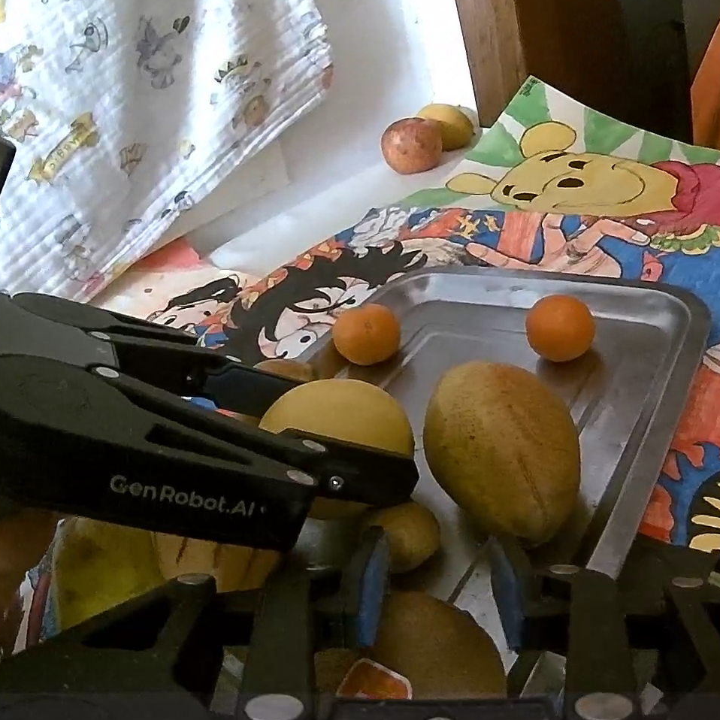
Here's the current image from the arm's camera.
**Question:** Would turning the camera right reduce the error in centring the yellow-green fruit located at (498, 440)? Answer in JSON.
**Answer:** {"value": "yes"}

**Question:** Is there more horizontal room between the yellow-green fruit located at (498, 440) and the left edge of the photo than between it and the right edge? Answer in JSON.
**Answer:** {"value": "yes"}

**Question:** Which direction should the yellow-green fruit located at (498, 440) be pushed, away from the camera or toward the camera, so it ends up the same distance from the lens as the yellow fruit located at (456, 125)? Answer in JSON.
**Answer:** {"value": "away from the camera"}

